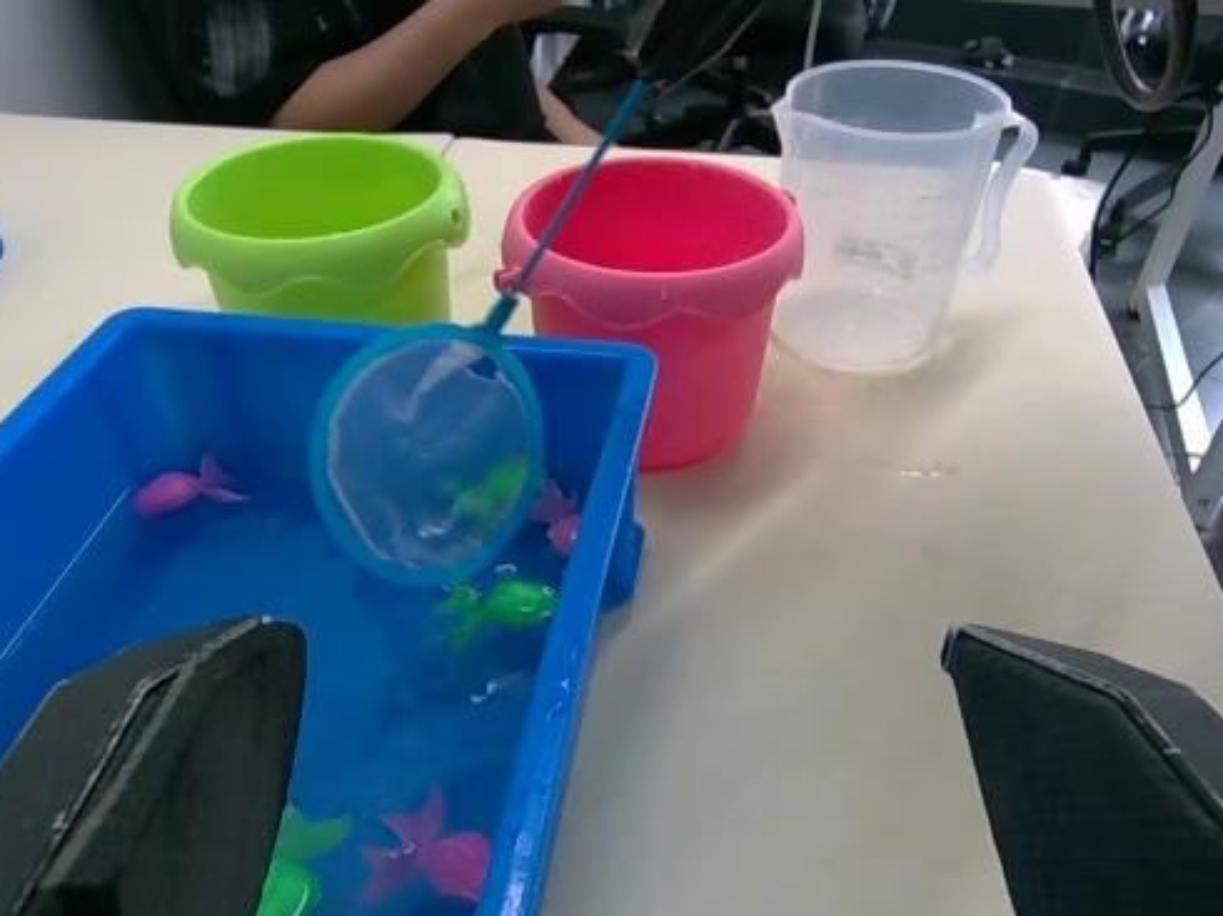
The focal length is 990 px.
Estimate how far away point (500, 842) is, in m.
0.203
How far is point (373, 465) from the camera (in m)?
0.290
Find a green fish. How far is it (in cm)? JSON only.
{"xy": [298, 899], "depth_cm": 25.1}
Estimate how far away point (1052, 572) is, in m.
0.382
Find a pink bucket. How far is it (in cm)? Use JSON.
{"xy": [697, 280], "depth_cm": 35.5}
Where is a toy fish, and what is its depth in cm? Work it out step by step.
Position in the image: (170, 487)
Endpoints: (137, 493), (228, 479)
Size in pixels = √((228 - 137)² + (493 - 479)²) = 92 px
True size ≈ 3.4 cm
Depth = focal length × true size / size in pixels = 990 × 3.4 / 92 = 36.6 cm
